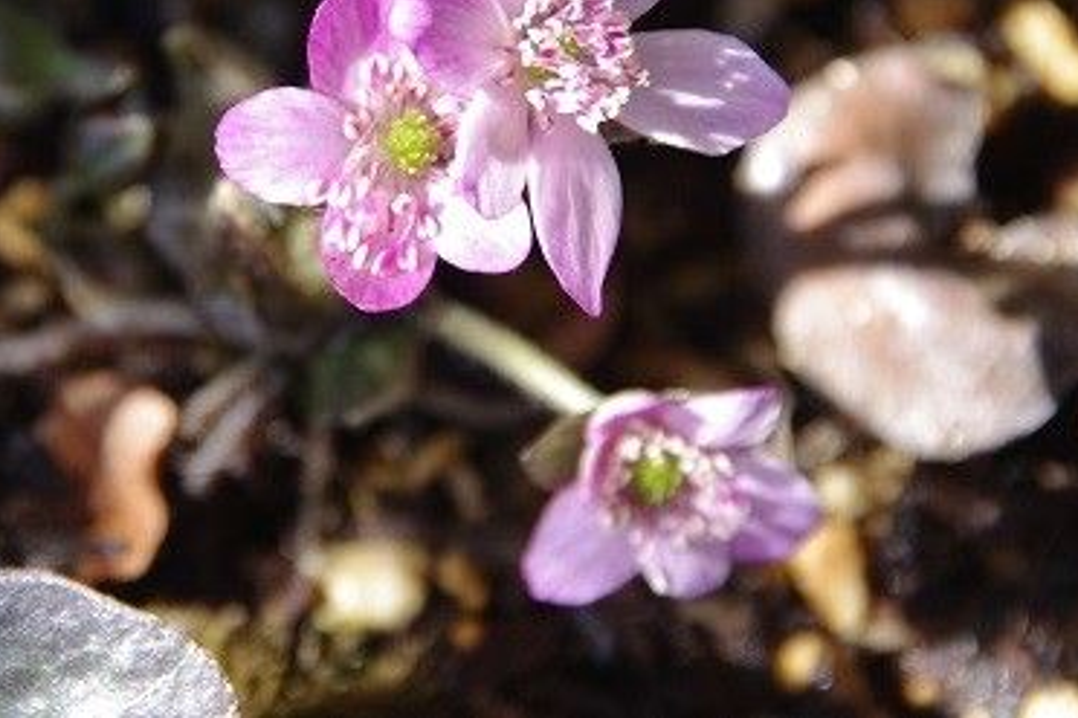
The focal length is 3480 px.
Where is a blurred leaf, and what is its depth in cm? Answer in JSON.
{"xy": [24, 56], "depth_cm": 14.7}
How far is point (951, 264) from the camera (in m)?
0.146
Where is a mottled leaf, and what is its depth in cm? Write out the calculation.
Location: (911, 259)
Edge pixels: (818, 73), (1004, 441)
Apparent size = sqrt((1004 - 818)^2 + (441 - 73)^2) = 412 px
Actual size: about 1.7 cm
Distance = focal length * actual size / apparent size = 3480 * 1.7 / 412 = 14.4 cm
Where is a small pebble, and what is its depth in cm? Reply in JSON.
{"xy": [833, 577], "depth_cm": 14.8}
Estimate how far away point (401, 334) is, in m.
0.144
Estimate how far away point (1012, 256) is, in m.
0.147
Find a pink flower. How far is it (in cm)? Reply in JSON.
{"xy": [578, 59], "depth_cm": 12.4}
